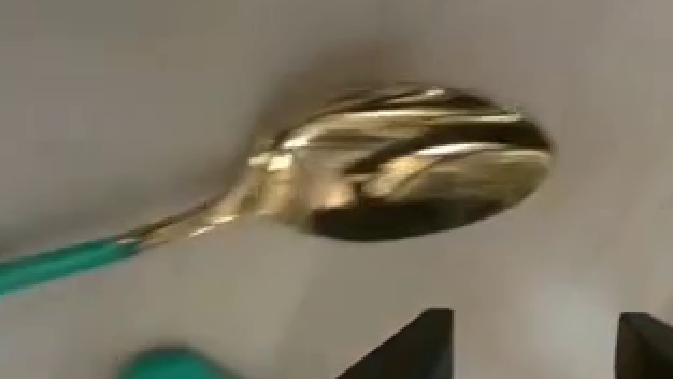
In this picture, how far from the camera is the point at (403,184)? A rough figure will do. 154 mm
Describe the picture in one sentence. A shiny gold spoon with a green handle lies on a pale surface, with part of another green object and dark gripper tips at the bottom edge.
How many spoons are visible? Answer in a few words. Just one spoon.
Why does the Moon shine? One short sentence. The Moon shines because it reflects light from the Sun.
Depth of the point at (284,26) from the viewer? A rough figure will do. 146 mm
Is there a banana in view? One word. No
